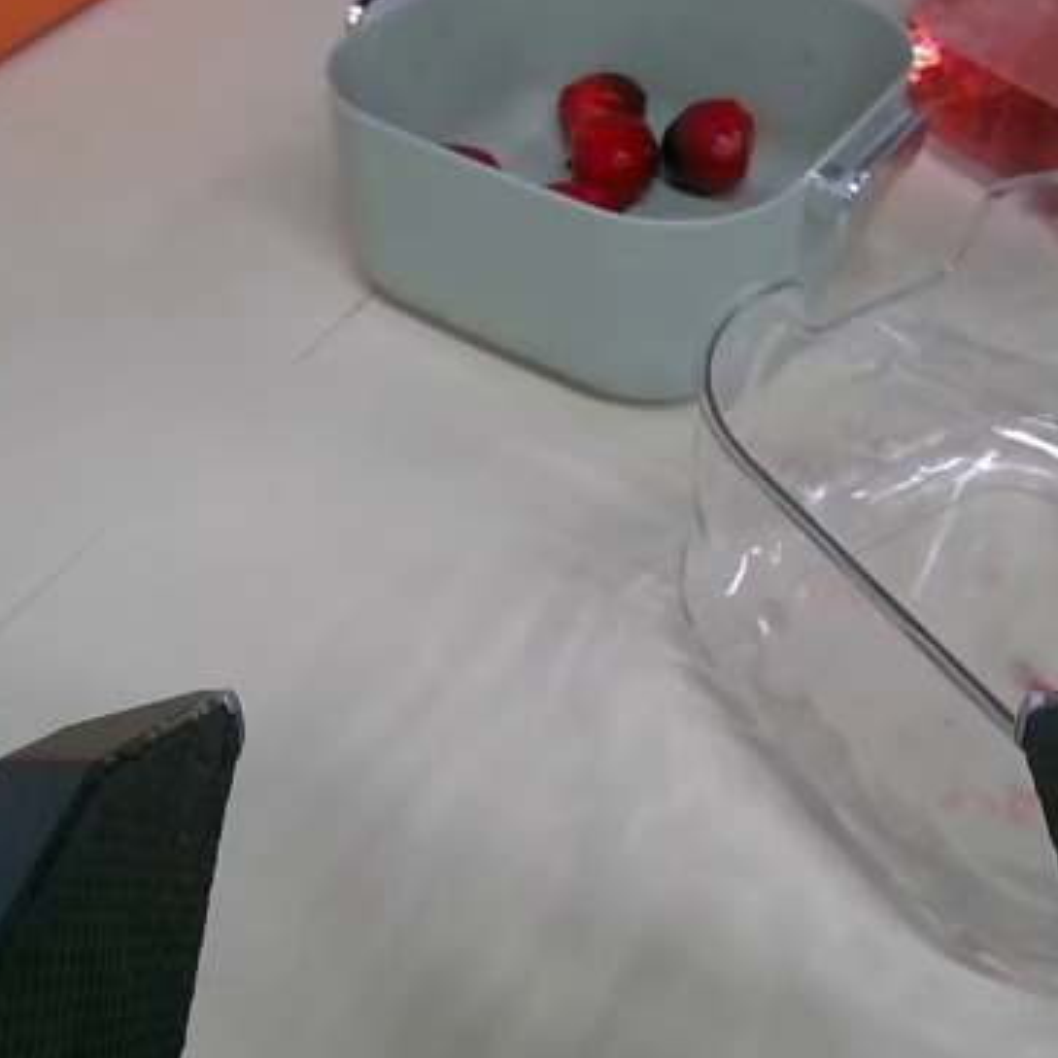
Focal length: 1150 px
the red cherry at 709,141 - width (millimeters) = 29
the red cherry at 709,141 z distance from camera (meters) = 0.372
